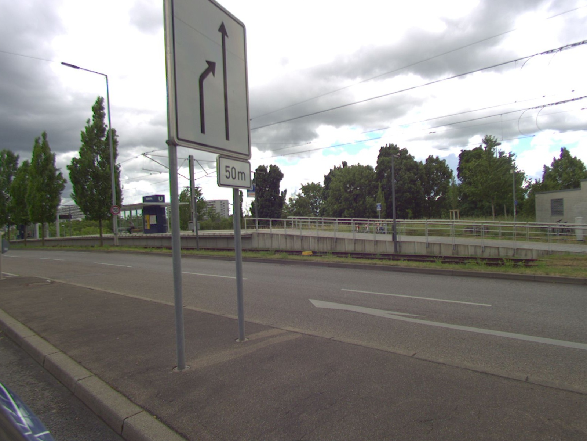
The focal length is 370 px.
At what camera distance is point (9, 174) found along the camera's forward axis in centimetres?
3959

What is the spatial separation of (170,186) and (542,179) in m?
48.7

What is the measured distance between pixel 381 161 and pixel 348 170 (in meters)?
3.92

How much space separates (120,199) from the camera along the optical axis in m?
27.1

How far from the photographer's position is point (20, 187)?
35696 mm

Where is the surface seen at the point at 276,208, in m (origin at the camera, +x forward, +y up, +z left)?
(57.13, 1.73, 2.59)

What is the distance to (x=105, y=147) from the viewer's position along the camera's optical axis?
26.7 m

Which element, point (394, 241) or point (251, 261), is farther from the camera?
point (394, 241)

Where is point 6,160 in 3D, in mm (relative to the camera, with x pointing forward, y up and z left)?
(39911, 6293, 30632)

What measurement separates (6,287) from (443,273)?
11.0m

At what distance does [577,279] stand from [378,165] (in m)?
36.1

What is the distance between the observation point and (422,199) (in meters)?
43.6

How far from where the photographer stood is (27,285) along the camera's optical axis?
914cm

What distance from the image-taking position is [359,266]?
11.5 meters

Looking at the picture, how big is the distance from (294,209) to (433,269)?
3348cm

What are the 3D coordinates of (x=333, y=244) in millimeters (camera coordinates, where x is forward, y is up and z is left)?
(20255, -1277, -2218)

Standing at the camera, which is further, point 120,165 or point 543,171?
point 543,171

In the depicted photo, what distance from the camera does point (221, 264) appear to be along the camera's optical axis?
1436 centimetres

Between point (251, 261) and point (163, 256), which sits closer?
point (251, 261)

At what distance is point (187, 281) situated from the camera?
32.7 feet

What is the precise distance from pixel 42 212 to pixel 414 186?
37.7m

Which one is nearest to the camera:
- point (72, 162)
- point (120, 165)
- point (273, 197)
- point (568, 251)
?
point (568, 251)

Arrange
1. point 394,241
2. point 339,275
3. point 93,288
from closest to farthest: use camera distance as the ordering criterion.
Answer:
point 93,288 < point 339,275 < point 394,241
